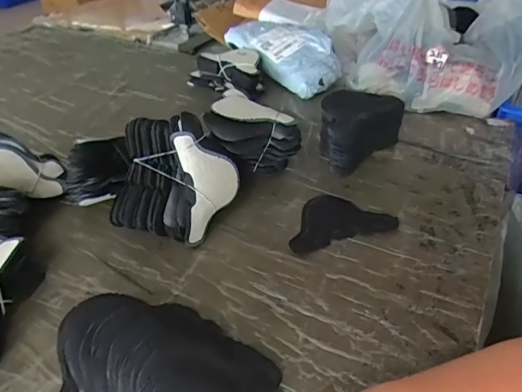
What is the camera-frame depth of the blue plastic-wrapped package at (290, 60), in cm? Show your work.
Opposite edges: (242, 22), (329, 87)
Physical span parallel to the image plane: about 22.2 cm
Span in pixels = sqrt((329 - 242)^2 + (87 - 22)^2) = 109 px
Focal length: about 410 px
Distance from the camera = focal length * physical span / span in pixels = 410 * 22.2 / 109 = 83.5 cm
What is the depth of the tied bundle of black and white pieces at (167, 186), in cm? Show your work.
Opposite edges: (187, 111), (187, 245)
Physical span parallel to the image plane: about 17.0 cm
Span in pixels = 245 - 111 = 134 px
Distance from the camera = focal length * physical span / span in pixels = 410 * 17.0 / 134 = 52.0 cm
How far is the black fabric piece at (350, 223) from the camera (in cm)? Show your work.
Opposite edges: (289, 247), (398, 218)
Physical span parallel to the image plane: about 14.6 cm
Span in pixels = sqrt((398 - 289)^2 + (247 - 218)^2) = 113 px
Distance from the camera = focal length * physical span / span in pixels = 410 * 14.6 / 113 = 53.0 cm
